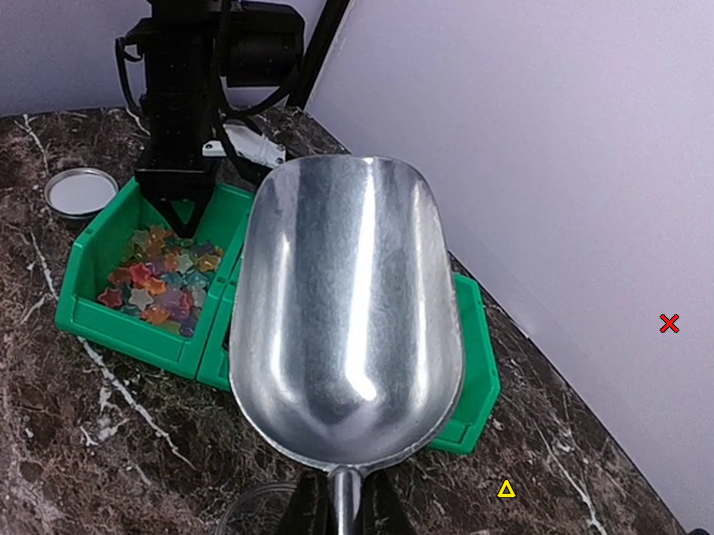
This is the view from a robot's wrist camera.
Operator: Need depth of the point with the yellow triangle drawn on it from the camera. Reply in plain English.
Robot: The camera is 14.3 inches from the point with the yellow triangle drawn on it.
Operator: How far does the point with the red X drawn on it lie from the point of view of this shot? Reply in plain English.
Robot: The camera is 17.3 inches from the point with the red X drawn on it.
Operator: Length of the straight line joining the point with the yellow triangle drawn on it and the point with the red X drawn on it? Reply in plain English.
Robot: Looks like 11.9 inches.
